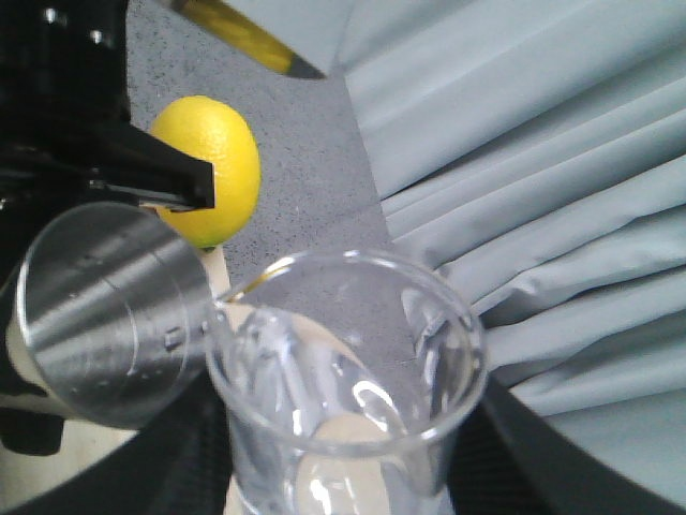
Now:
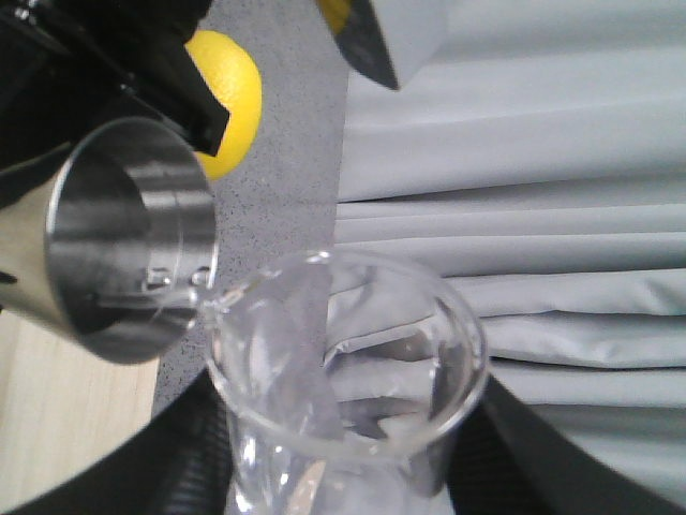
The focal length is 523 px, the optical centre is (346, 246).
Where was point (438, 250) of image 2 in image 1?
[493, 206]
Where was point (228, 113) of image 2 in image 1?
[211, 163]
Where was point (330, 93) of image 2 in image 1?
[332, 103]
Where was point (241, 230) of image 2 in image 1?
hidden
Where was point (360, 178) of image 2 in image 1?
[392, 169]
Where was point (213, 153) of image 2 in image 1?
[211, 205]
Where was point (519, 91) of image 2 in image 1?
[513, 20]
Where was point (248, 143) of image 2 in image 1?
[256, 182]
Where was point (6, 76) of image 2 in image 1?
moved
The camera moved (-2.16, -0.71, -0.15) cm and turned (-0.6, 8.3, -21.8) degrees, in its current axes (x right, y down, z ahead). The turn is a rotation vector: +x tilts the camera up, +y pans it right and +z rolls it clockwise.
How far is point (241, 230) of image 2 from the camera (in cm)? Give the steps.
Same point in image 1: hidden, so can't triangulate
Depth ≈ 44.0 cm
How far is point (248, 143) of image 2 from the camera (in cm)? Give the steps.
Same point in image 1: (256, 182)
Lens distortion: small
Without the rotation = (256, 182) rotated by (0.6, -8.3, 21.8) degrees = (210, 130)
Shift in x = 210 - 248 = -38 px
Pixels from centre = 210 - 346 = -136 px
Depth = (focal length · move right - pixels from centre · move ahead) / shift = (523 · (-2.16) - (-136) · (-0.15)) / (-38) = (-1129.68 - 20.4) / (-38) = -1150.08 / (-38) = 30.3 cm
